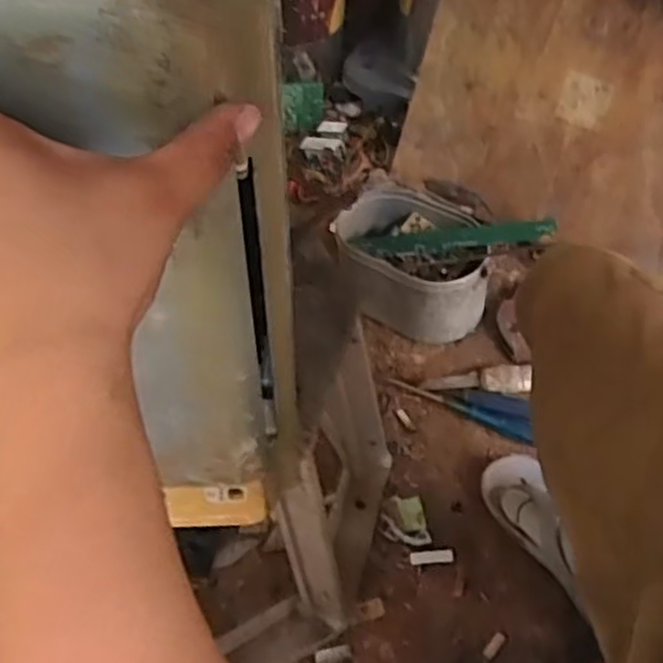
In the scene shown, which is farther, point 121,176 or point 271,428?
point 271,428

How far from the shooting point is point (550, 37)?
1.074 m

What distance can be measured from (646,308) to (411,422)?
0.539 m

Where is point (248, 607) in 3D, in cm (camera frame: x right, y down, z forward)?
(-9.3, 31.8, 89.8)

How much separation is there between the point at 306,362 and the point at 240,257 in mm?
334

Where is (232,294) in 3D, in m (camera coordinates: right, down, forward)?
(-0.047, -0.019, 0.361)

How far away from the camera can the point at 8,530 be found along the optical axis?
0.694 feet

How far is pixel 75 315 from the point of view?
229mm

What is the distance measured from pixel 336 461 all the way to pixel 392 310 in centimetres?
23.2

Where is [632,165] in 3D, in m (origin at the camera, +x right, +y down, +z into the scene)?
(0.471, -0.258, 1.074)

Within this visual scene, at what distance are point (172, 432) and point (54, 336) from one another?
234mm

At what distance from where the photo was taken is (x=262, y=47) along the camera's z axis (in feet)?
0.914

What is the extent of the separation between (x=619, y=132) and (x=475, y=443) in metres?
0.529

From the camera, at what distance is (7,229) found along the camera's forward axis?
9.07 inches

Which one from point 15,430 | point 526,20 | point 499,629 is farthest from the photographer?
point 526,20

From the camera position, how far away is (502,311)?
3.541 ft

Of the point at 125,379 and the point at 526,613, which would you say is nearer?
the point at 125,379

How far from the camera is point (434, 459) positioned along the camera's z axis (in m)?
0.996

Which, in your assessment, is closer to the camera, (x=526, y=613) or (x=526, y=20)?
(x=526, y=613)

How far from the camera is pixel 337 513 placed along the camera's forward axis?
36.66 inches

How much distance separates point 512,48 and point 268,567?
84.7cm

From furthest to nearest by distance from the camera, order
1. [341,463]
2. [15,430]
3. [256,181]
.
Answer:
[341,463] → [256,181] → [15,430]

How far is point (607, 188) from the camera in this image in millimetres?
1110
